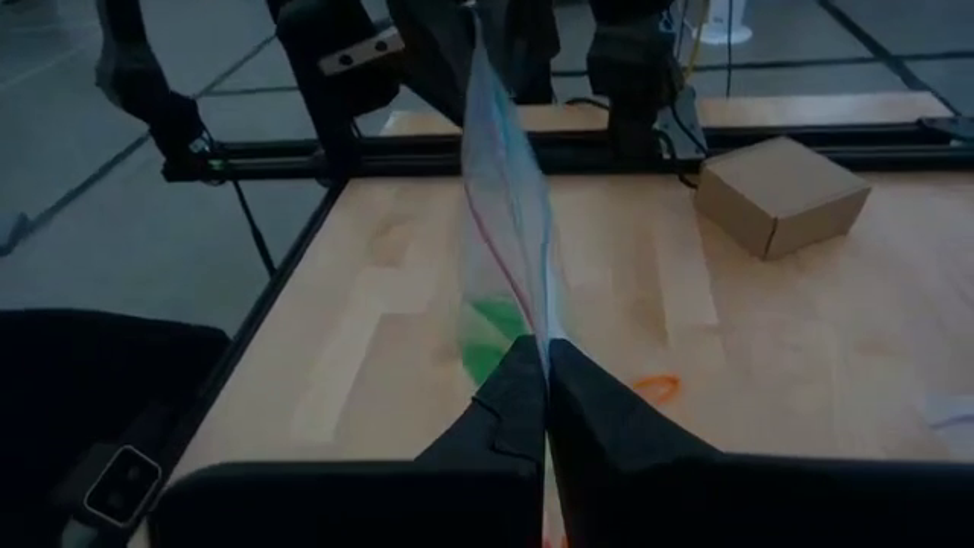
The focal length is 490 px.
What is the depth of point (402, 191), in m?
0.617
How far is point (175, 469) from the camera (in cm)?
37.6
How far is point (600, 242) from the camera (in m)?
0.506
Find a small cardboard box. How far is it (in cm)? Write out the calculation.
Location: (779, 197)
Edge pixels: (709, 160), (838, 234)
Size in pixels = sqrt((838 - 709)^2 + (234 - 160)^2) = 149 px
Physical size: about 13.8 cm
Distance = focal length * physical size / size in pixels = 490 * 13.8 / 149 = 45.4 cm
